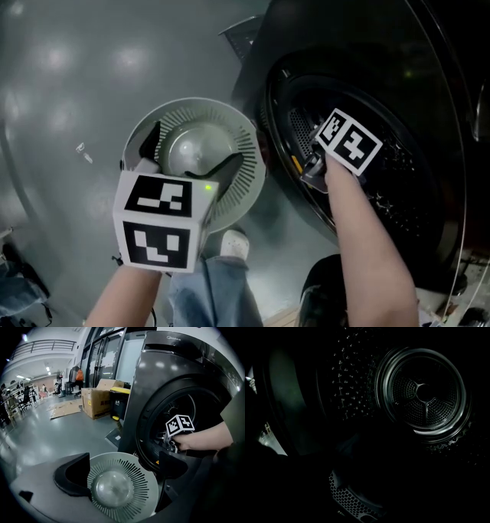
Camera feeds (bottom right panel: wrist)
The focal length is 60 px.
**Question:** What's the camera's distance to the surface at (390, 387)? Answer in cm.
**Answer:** 30.1 centimetres.

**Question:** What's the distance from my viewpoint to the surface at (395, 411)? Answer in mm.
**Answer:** 351 millimetres.

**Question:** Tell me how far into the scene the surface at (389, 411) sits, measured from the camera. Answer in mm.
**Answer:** 347 millimetres.

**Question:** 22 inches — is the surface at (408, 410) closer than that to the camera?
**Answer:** Yes.

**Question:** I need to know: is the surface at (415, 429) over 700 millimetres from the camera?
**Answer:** No.

